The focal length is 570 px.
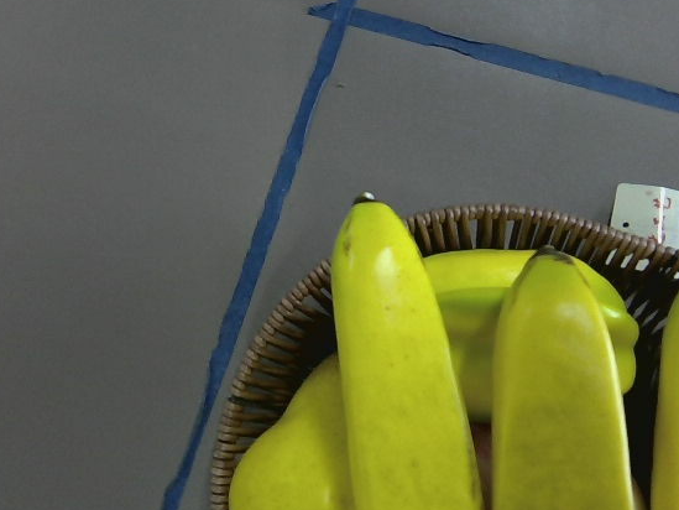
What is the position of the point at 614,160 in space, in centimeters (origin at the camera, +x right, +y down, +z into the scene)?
(13.4, -4.6, 28.1)

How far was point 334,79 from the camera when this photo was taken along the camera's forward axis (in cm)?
29.6

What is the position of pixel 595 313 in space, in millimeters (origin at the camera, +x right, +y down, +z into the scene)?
(77, 18, 175)

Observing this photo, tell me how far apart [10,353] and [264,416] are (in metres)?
0.148

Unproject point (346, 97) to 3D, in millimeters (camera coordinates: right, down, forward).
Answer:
(4, -82, 294)

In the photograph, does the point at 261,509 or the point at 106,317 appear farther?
the point at 106,317

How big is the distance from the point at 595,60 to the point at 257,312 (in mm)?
211

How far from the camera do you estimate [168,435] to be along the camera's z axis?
285 mm

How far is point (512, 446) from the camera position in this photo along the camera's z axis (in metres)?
0.169

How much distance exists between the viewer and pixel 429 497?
172 millimetres

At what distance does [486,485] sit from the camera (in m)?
0.178

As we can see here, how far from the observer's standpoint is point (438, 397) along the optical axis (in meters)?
0.177

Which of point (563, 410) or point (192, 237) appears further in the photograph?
point (192, 237)

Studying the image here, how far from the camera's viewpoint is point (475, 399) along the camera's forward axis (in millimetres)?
204

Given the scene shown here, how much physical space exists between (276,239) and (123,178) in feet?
0.294

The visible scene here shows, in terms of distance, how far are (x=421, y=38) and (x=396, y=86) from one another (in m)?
0.028

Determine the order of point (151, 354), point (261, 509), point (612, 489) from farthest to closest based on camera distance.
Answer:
point (151, 354)
point (261, 509)
point (612, 489)

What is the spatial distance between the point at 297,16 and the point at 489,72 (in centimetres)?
10.5

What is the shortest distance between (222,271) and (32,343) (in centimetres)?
10.7

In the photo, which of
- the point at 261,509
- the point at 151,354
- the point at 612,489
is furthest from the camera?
the point at 151,354

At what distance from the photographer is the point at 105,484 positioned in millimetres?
285

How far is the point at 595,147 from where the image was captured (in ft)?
0.927
